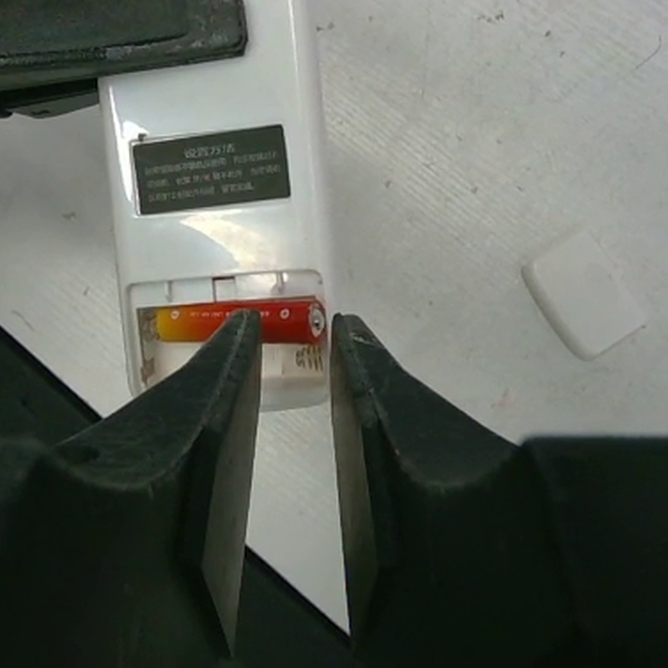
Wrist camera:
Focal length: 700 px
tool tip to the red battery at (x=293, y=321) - 1.1 cm
